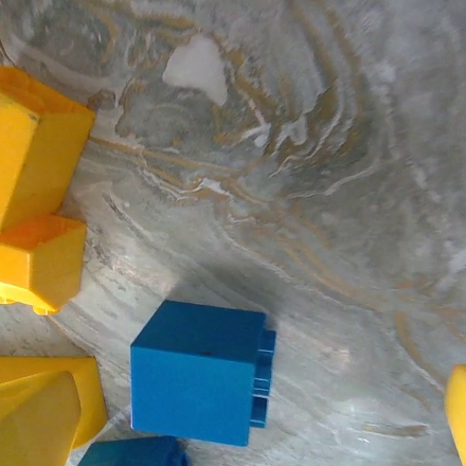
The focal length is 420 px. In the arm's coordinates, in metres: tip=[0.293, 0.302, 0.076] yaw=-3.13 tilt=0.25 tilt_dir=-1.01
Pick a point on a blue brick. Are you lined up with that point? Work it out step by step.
Blue brick: pixel (200, 357)
Where the gripper would land: (281, 297)
Offset right in the image ≈ -0.021 m
Offset up in the image ≈ -0.007 m
Image right, in the arm's axes = (cos(yaw), sin(yaw)) = (cos(-3.13), sin(-3.13)) = (-1.000, -0.012)
Image up, in the arm's axes = (-sin(yaw), cos(yaw)) = (0.012, -1.000)
Move = offset right * image right + offset up * image up = -0.021 * (-1.000, -0.012) + (-0.007) * (0.012, -1.000) = (0.021, 0.007) m
Target = tip + move = (0.293, 0.302) + (0.021, 0.007) = (0.314, 0.309) m
Length of the move = sqrt(0.021^2 + 0.007^2) = 0.022 m
Lined up (within 0.02 m)? 0.022 >= 0.02, so no
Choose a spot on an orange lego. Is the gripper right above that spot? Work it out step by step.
Orange lego: pixel (29, 265)
Where the gripper would land: (281, 297)
Offset right in the image ≈ -0.071 m
Offset up in the image ≈ 0.021 m
Image right, in the arm's axes = (cos(yaw), sin(yaw)) = (cos(-3.13), sin(-3.13)) = (-1.000, -0.012)
Image up, in the arm's axes = (-sin(yaw), cos(yaw)) = (0.012, -1.000)
Move = offset right * image right + offset up * image up = -0.071 * (-1.000, -0.012) + 0.021 * (0.012, -1.000) = (0.071, -0.020) m
Target = tip + move = (0.293, 0.302) + (0.071, -0.020) = (0.364, 0.282) m
Length of the move = sqrt(0.071^2 + (-0.020)^2) = 0.074 m
Lined up (within 0.02 m)? 0.074 >= 0.02, so no
